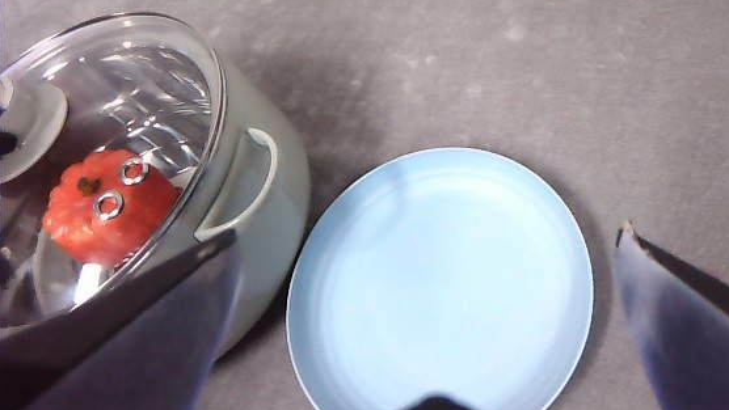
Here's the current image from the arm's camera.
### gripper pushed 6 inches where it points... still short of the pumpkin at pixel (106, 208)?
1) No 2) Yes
2) Yes

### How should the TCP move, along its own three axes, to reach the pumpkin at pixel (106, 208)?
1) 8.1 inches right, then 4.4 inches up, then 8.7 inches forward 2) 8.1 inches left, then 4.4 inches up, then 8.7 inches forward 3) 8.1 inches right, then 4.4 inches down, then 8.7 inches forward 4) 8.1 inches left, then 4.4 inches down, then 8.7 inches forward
4) 8.1 inches left, then 4.4 inches down, then 8.7 inches forward

